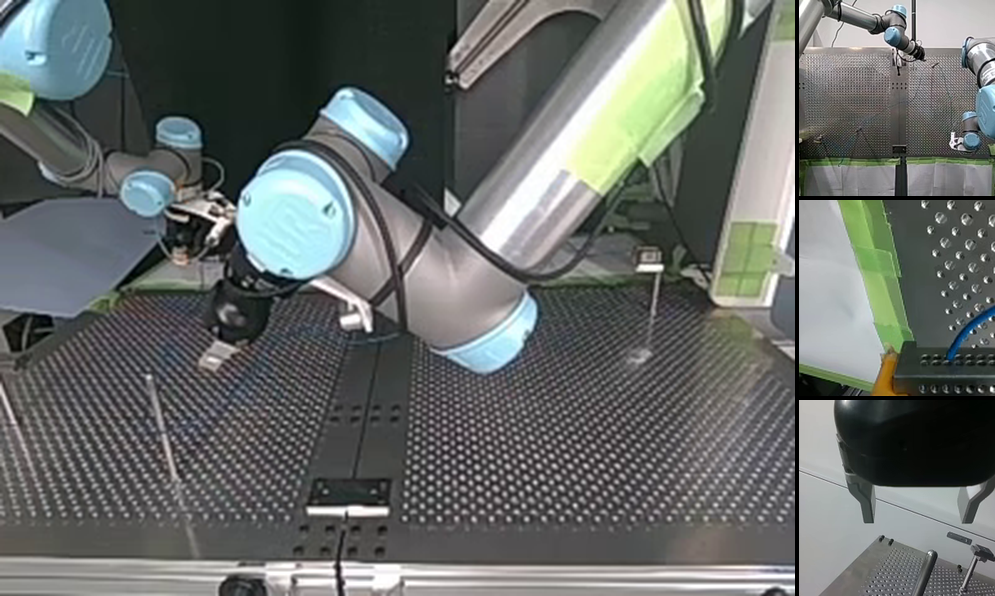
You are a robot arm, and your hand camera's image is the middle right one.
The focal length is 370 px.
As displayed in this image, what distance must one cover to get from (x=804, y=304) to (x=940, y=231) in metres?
0.228

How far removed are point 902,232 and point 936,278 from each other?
47 millimetres

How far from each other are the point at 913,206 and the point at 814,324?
0.790ft

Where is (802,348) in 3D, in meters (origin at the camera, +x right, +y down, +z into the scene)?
(-0.126, 0.069, 0.521)

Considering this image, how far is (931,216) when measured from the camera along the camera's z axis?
26.6 centimetres

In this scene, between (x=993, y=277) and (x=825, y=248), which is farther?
(x=825, y=248)

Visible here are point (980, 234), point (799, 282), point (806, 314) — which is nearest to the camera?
point (980, 234)

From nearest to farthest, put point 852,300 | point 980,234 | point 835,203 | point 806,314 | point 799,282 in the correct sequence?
point 980,234 < point 835,203 < point 852,300 < point 799,282 < point 806,314

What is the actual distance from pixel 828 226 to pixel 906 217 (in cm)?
8.3

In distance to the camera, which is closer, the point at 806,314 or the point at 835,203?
the point at 835,203

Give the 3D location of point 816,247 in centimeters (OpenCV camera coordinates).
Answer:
(-7.3, -4.7, 36.1)

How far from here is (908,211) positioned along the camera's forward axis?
274mm

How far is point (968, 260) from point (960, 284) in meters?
0.026

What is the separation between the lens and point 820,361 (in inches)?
20.33

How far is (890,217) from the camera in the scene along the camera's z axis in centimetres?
28.6

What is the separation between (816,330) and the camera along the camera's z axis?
465 mm

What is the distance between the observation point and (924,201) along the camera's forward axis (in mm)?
261

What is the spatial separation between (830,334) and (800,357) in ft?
0.363

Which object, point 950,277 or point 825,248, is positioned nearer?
point 950,277

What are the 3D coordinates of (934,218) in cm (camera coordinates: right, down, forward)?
(2.7, -5.7, 26.6)

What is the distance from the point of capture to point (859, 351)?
17.49 inches

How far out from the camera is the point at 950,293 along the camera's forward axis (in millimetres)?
307

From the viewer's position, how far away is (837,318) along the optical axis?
1.380ft
